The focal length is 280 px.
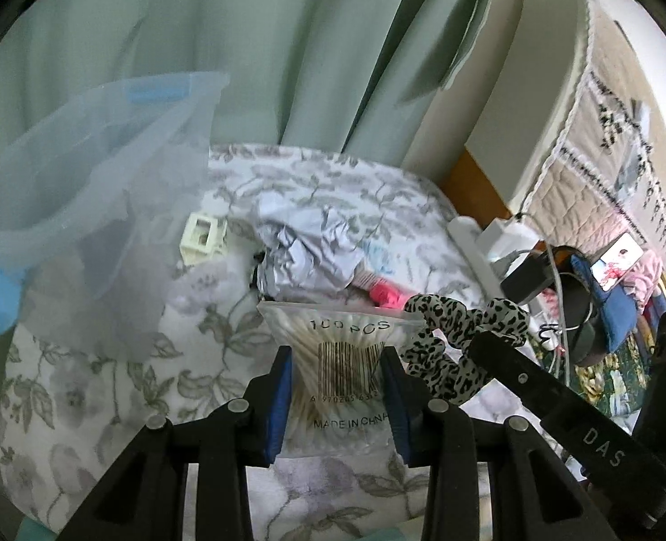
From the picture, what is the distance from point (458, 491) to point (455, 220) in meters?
0.398

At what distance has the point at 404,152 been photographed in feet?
1.591

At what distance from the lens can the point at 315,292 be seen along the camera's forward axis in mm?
267

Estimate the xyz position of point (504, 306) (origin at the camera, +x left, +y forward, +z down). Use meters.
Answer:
(-0.103, 0.141, 0.021)

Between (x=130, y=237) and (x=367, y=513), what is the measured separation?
246mm

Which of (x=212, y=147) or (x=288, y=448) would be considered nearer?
(x=288, y=448)

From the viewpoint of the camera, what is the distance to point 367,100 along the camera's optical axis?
384 millimetres

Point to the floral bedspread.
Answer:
(88, 379)

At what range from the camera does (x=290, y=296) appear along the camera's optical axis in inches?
10.15

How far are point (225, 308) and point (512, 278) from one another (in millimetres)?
324

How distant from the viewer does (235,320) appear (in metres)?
0.228

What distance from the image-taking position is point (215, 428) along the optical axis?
0.065 meters

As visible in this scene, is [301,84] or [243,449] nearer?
[243,449]

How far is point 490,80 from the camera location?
0.330 m

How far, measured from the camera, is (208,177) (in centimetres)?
35.6

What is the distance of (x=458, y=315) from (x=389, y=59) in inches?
15.06

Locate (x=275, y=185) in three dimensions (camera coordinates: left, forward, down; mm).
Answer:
(81, 374, -122)

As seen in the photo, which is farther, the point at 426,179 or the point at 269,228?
the point at 426,179
